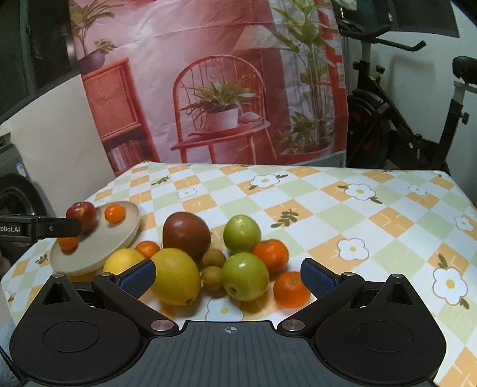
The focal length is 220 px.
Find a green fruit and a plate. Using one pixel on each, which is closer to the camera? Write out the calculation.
Green fruit: at (246, 278), depth: about 19.3 cm
Plate: at (97, 245), depth: about 33.9 cm
Comparison: 19.3 < 33.9
Answer: green fruit
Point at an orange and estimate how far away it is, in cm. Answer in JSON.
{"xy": [272, 251], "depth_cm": 22.6}
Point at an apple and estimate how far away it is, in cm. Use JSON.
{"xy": [83, 211], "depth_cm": 35.2}
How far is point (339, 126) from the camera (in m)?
1.083
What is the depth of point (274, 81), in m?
0.888
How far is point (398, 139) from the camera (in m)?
0.879
